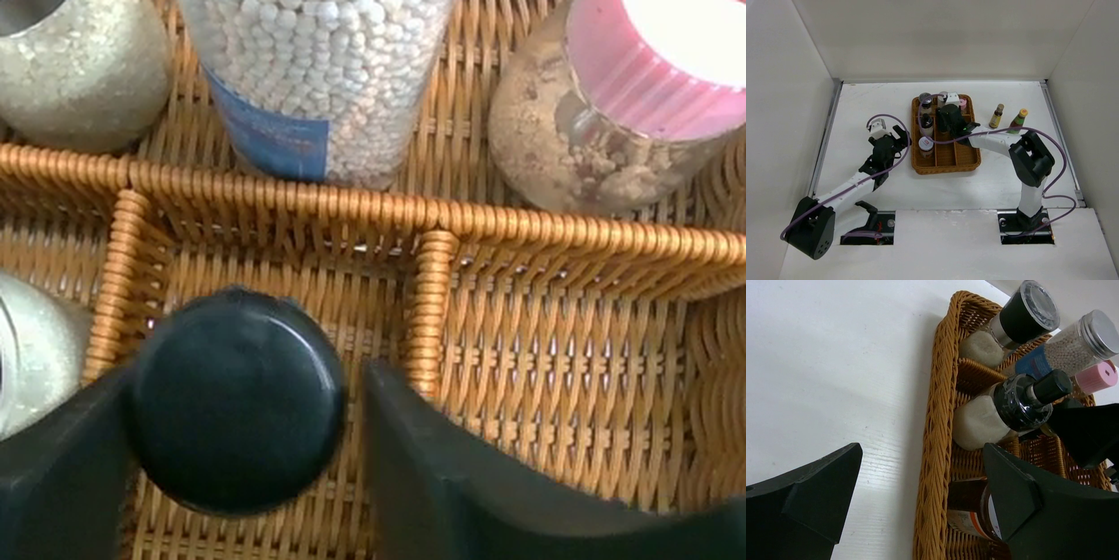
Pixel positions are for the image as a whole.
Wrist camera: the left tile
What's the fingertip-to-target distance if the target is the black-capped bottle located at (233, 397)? roughly 2.3cm
